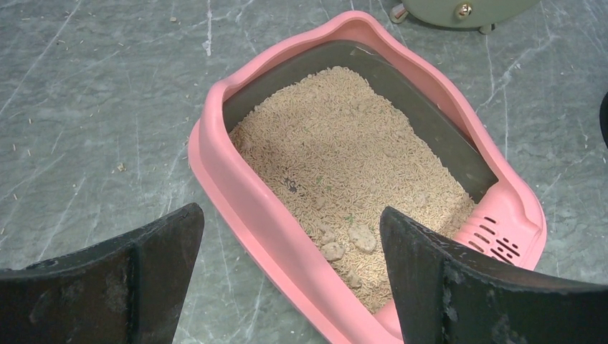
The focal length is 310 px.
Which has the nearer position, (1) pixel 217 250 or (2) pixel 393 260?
(2) pixel 393 260

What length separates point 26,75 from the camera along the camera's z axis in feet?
1.270

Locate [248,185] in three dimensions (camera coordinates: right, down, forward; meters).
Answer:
(-0.045, 0.009, 0.256)

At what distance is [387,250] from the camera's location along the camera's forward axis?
0.446 feet

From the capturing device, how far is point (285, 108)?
38.4 cm

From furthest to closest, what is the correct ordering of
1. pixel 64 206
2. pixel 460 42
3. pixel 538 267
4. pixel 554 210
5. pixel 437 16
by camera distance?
pixel 460 42
pixel 437 16
pixel 554 210
pixel 538 267
pixel 64 206

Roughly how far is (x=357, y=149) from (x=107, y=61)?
35.0 cm

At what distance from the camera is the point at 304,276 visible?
0.857 ft

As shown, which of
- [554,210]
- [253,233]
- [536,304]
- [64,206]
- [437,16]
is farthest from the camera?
[437,16]

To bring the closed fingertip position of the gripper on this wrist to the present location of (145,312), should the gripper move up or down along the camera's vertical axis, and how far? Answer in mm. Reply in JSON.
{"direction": "down", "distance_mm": 25}

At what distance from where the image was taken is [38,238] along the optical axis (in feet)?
1.080

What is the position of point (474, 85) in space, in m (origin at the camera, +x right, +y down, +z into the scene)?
(0.263, -0.136, 0.471)

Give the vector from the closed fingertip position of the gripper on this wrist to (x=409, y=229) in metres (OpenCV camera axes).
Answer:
(0.044, 0.002, -0.039)

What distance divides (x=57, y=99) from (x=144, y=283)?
407 millimetres

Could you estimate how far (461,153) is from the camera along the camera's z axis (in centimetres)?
37.1

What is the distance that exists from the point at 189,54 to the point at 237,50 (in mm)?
66

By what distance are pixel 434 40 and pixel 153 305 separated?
0.534m

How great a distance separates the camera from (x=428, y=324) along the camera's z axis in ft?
0.302

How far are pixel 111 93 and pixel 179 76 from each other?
0.286 ft

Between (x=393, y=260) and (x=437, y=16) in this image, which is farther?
(x=437, y=16)

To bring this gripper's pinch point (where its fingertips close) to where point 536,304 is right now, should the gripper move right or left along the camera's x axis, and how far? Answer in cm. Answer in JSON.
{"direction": "right", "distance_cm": 4.4}

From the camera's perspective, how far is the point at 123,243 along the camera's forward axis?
0.093 metres

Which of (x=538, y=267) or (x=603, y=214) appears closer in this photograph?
(x=538, y=267)

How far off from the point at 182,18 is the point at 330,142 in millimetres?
283

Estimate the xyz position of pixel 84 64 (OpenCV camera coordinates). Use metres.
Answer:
(-0.287, -0.145, 0.402)

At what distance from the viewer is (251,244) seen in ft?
0.959

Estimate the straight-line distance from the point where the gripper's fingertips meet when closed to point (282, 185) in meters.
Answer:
0.226
